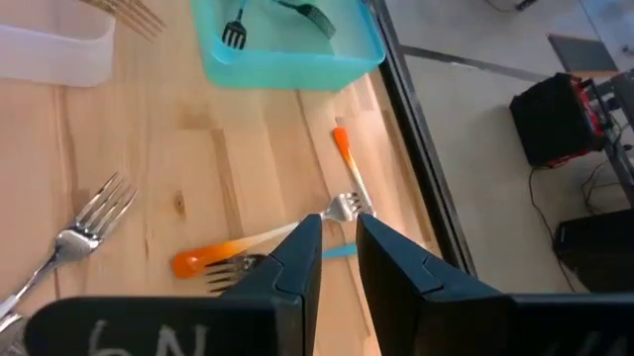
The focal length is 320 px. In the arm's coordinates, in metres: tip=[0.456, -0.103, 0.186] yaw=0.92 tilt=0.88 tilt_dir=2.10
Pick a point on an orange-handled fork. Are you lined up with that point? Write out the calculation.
Orange-handled fork: pixel (190, 261)
Where the gripper would land, going straight down: (232, 285)
Offset right in the picture: about -0.037 m
Offset up in the picture: about 0.015 m
Picture right, in the arm's axes = (cos(yaw), sin(yaw)) = (cos(0.92), sin(0.92)) = (0.606, 0.796)
Picture up, in the arm's axes = (-sin(yaw), cos(yaw)) = (-0.796, 0.606)
Move = offset right * picture right + offset up * picture up = -0.037 * (0.606, 0.796) + 0.015 * (-0.796, 0.606) = (-0.034, -0.020) m
Target = tip + move = (0.456, -0.103) + (-0.034, -0.020) = (0.422, -0.123) m
Length of the move = sqrt((-0.034)^2 + (-0.020)^2) = 0.039 m
Lined up (within 0.02 m)? 0.039 >= 0.02, so no
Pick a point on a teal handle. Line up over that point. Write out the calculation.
Teal handle: pixel (347, 250)
Where the gripper would land, going straight down: (232, 285)
Offset right in the picture: about 0.107 m
Offset up in the picture: about 0.038 m
Picture right, in the arm's axes = (cos(yaw), sin(yaw)) = (cos(0.92), sin(0.92)) = (0.606, 0.796)
Picture up, in the arm's axes = (-sin(yaw), cos(yaw)) = (-0.796, 0.606)
Move = offset right * picture right + offset up * picture up = 0.107 * (0.606, 0.796) + 0.038 * (-0.796, 0.606) = (0.035, 0.108) m
Target = tip + move = (0.456, -0.103) + (0.035, 0.108) = (0.491, 0.005) m
Length of the move = sqrt(0.035^2 + 0.108^2) = 0.114 m
Lined up already (within 0.02 m)? 0.114 >= 0.02, so no
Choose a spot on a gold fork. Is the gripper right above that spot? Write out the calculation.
Gold fork: pixel (135, 21)
Where the gripper would land, going straight down: (232, 285)
Offset right in the picture: about -0.121 m
Offset up in the picture: about 0.228 m
Picture right, in the arm's axes = (cos(yaw), sin(yaw)) = (cos(0.92), sin(0.92)) = (0.606, 0.796)
Picture up, in the arm's axes = (-sin(yaw), cos(yaw)) = (-0.796, 0.606)
Move = offset right * picture right + offset up * picture up = -0.121 * (0.606, 0.796) + 0.228 * (-0.796, 0.606) = (-0.255, 0.042) m
Target = tip + move = (0.456, -0.103) + (-0.255, 0.042) = (0.201, -0.061) m
Length of the move = sqrt((-0.255)^2 + 0.042^2) = 0.258 m
Lined up (within 0.02 m)? 0.258 >= 0.02, so no
